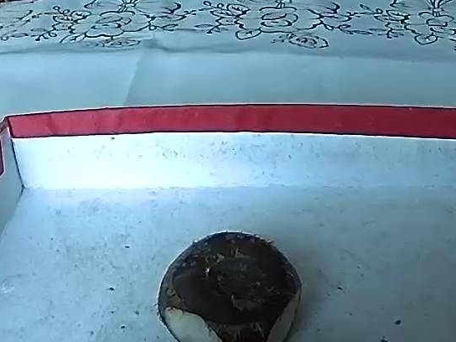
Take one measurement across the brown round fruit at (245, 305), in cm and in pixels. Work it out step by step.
Real size ≈ 4.0 cm
Endpoints: (168, 266), (291, 328)
Size in the image = √((291 - 168)² + (328 - 266)²) = 138 px
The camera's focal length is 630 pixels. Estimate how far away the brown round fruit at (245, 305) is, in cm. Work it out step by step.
Depth = focal length · real size / size in the image = 630 · 4.0 / 138 = 18.3 cm
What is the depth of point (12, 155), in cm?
24.9
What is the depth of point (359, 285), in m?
0.21
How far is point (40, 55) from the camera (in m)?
0.38
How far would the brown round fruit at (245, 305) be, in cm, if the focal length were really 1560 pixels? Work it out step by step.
Depth = focal length · real size / size in the image = 1560 · 4.0 / 138 = 45.2 cm
